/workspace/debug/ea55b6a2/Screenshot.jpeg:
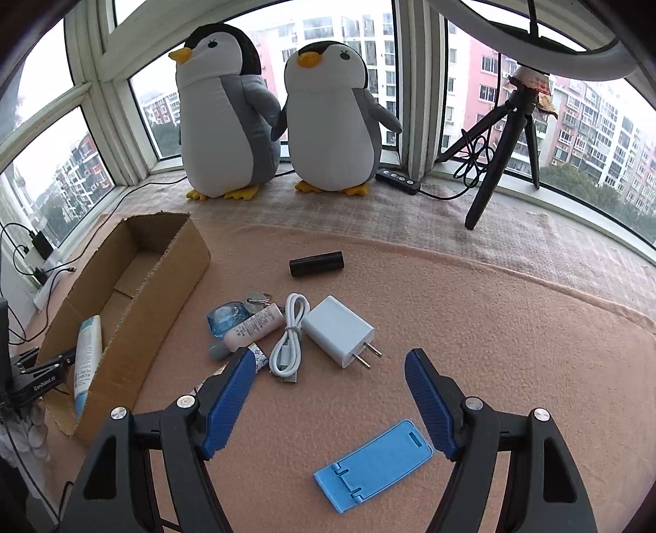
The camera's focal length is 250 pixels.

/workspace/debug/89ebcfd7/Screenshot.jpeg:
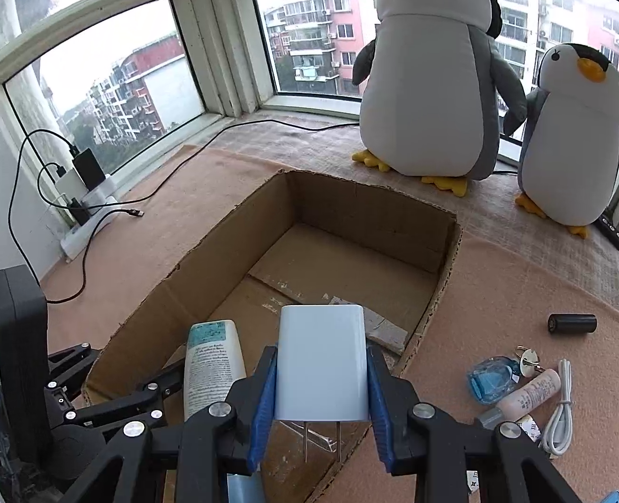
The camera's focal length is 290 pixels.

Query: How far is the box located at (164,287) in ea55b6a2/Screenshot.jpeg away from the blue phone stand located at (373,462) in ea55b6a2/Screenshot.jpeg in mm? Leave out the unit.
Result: 229
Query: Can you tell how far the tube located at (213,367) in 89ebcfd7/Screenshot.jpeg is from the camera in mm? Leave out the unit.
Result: 175
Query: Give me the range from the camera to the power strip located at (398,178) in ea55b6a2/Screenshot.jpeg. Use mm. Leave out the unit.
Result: 333
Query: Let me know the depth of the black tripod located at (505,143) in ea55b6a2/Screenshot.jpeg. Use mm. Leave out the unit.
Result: 202
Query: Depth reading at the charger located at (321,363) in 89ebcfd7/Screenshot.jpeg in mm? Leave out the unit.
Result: 99
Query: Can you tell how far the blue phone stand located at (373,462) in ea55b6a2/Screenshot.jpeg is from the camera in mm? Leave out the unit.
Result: 138
